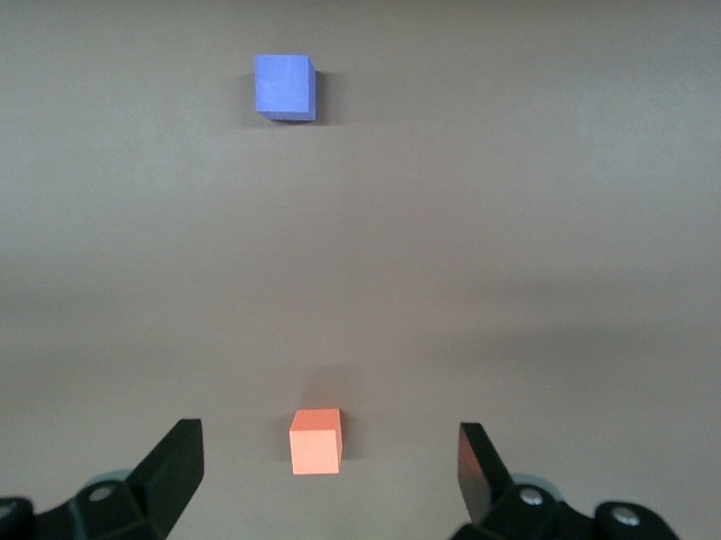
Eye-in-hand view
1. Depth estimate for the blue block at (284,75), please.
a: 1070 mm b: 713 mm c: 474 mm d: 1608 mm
c
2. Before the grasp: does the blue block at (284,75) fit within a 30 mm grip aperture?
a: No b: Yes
a
